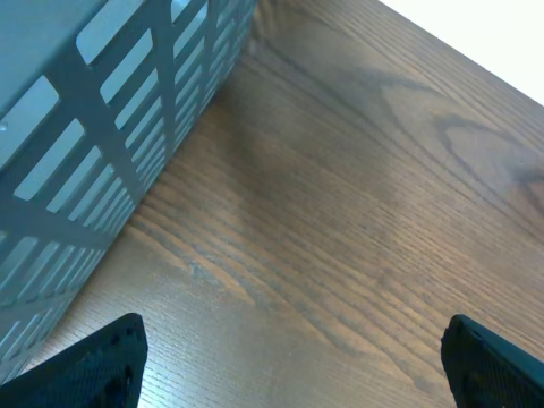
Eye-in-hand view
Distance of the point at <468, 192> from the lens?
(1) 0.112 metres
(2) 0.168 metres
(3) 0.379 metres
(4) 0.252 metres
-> 3
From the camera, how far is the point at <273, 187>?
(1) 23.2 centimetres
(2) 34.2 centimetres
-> 2
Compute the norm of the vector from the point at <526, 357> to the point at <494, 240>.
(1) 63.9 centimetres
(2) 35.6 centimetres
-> 2
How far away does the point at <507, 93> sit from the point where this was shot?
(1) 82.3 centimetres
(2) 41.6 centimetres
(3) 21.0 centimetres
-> 2
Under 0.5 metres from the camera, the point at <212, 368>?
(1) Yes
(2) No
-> 1
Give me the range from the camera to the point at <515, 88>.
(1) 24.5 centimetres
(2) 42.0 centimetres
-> 2
